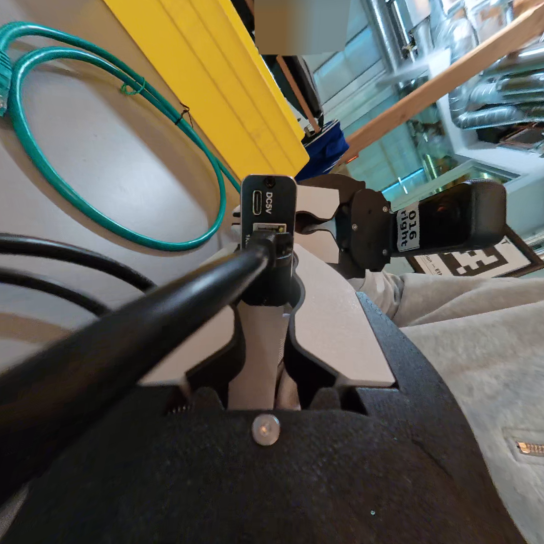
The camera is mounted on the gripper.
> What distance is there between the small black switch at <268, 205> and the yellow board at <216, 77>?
approximately 0.271 m
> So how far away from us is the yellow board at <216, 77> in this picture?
approximately 0.275 m
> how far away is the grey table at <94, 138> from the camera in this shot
approximately 0.161 m
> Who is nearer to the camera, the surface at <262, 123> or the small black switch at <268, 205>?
the small black switch at <268, 205>
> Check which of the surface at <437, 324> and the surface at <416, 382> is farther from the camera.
the surface at <437, 324>
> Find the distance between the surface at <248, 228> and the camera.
approximately 0.109 m
